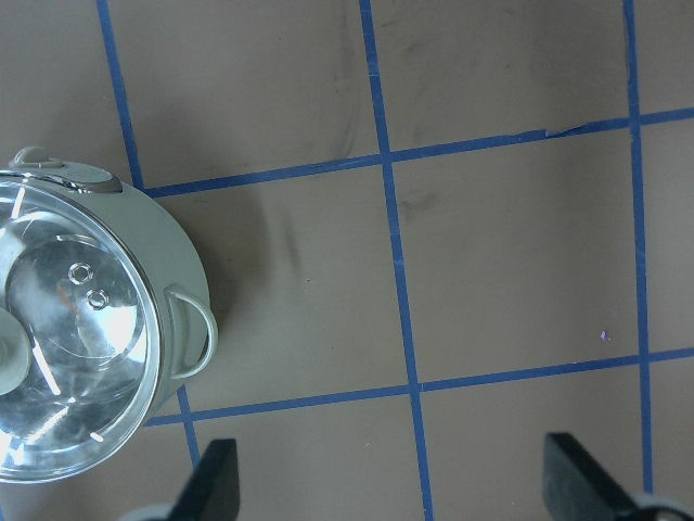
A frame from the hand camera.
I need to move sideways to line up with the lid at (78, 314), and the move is 24.6 centimetres left.
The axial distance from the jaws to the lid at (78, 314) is 27.2 centimetres.
